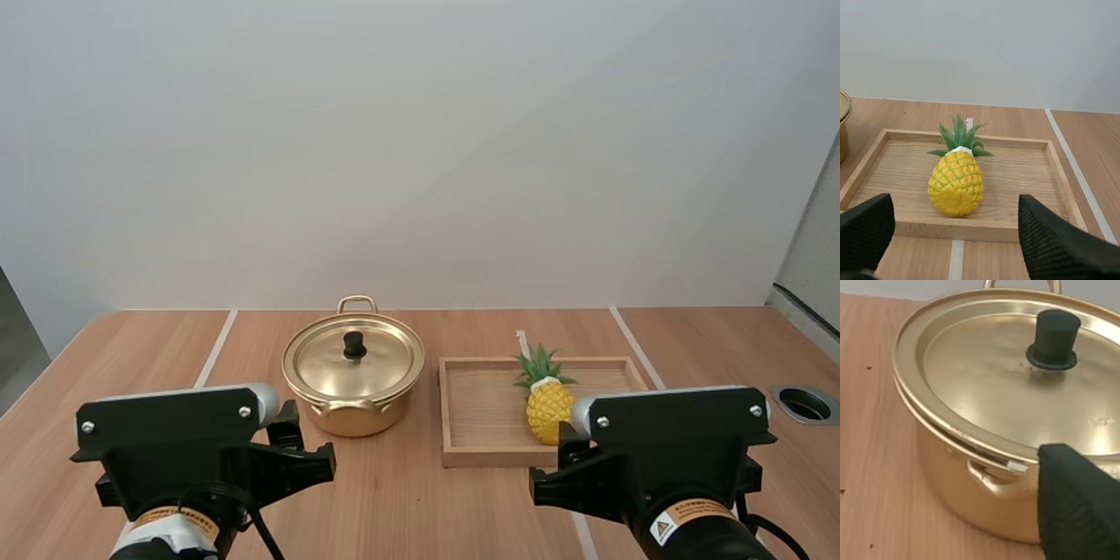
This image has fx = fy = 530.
**Seen from the camera, which is farther off, the point at column 1011, row 518 or the point at column 1089, row 317?**
point at column 1089, row 317

**Compute the depth of the black knob at column 1053, row 341 in camera coordinates. (Unit: mm) No need to be exact. Leave out the unit.**
268

**What's the camera depth reading for the point at column 861, row 506 (mm)? No need to be exact. Leave out the unit.**
287

**I'd like to know the distance between the point at column 1011, row 299 and the black knob at column 1053, row 341. (Unit: mm) No need to be exact. Leave out the unit.**
81

